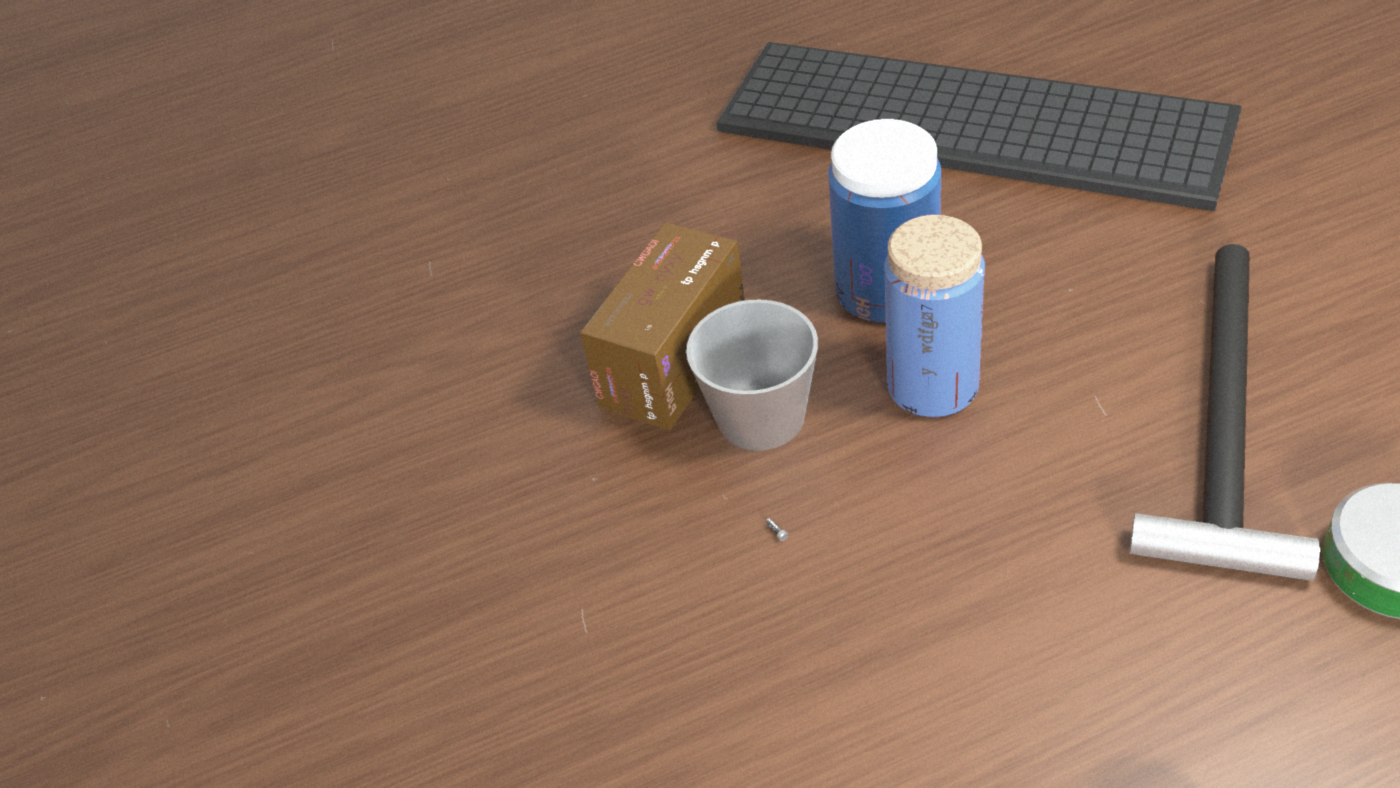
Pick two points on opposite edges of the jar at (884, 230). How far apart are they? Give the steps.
Actual size ≈ 15.2 cm
Opposite edges: (884, 119), (884, 321)
Size in the image = 321 - 119 = 202 px
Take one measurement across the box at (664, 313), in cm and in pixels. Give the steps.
Actual size ≈ 15.1 cm
Opposite edges: (613, 411), (706, 233)
Size in the image = √((706 - 613)² + (411 - 233)²) = 201 px
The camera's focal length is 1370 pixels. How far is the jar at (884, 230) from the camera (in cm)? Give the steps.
Depth = focal length × actual size / size in the image = 1370 × 15.2 / 202 = 103.1 cm
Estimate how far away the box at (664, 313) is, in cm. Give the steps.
Depth = focal length × actual size / size in the image = 1370 × 15.1 / 201 = 102.9 cm
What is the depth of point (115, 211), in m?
1.28
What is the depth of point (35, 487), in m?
1.05
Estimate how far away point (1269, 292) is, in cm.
103.8
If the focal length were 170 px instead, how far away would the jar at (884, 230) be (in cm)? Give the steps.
Depth = focal length × actual size / size in the image = 170 × 15.2 / 202 = 12.8 cm
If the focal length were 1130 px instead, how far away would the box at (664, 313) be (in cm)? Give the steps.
Depth = focal length × actual size / size in the image = 1130 × 15.1 / 201 = 84.9 cm
